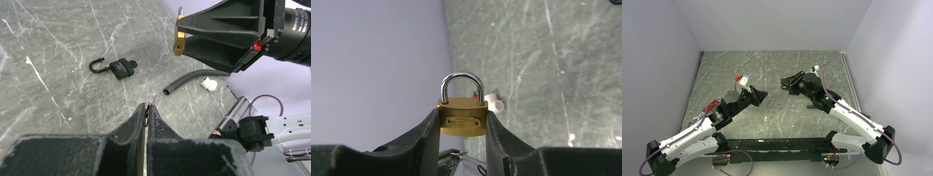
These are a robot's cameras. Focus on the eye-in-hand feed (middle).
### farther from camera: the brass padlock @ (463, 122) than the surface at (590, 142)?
No.

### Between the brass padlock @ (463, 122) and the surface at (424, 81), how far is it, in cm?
66.8 centimetres.

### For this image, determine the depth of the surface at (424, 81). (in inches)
30.8 inches.

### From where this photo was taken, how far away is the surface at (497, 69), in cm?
54.2 centimetres.

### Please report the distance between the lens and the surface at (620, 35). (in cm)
26.7 centimetres.

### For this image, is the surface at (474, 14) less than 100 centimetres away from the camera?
Yes.

